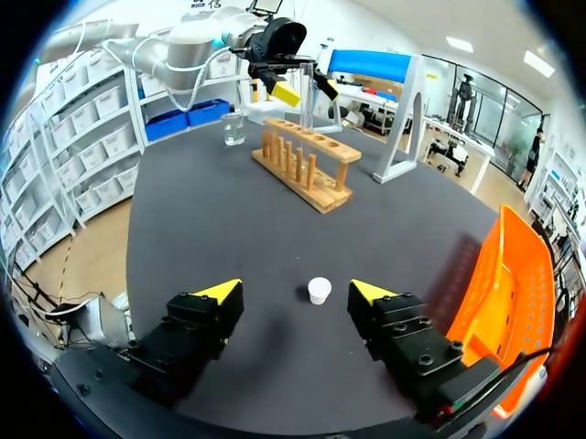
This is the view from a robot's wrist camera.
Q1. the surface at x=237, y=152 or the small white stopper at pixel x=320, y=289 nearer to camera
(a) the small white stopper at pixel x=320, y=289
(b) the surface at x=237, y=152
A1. (a) the small white stopper at pixel x=320, y=289

